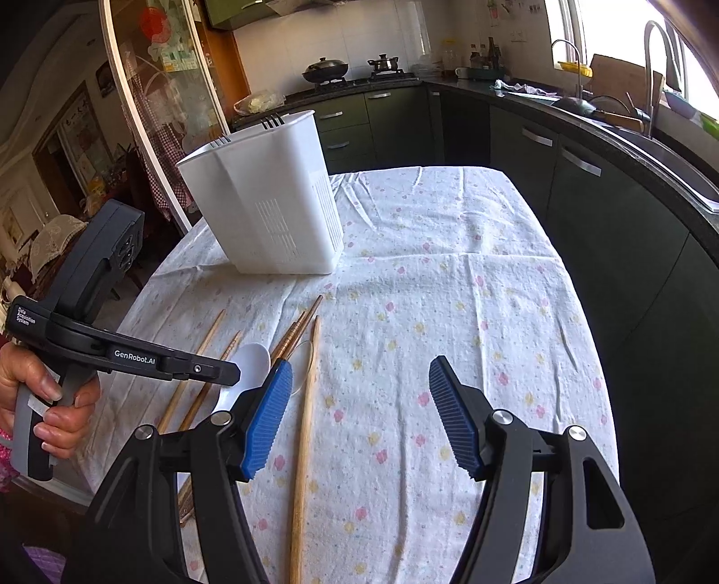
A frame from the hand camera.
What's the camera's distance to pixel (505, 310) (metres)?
0.21
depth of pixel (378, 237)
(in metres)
0.31
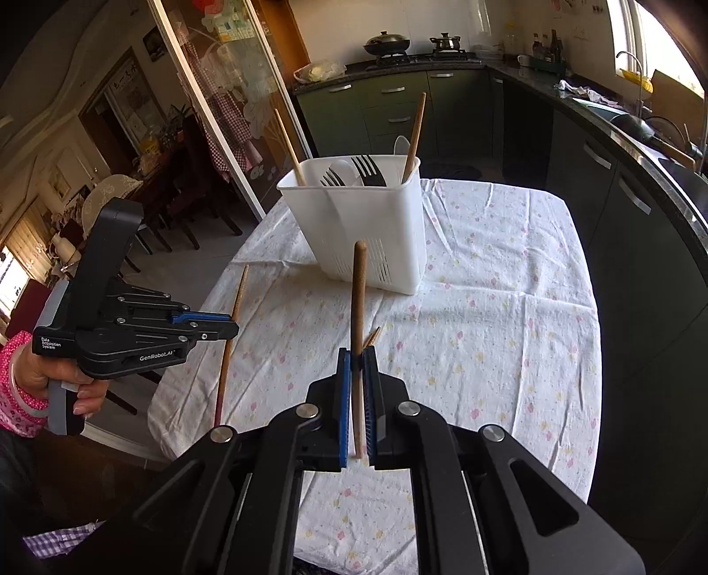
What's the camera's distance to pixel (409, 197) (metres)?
0.22
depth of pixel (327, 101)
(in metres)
1.47
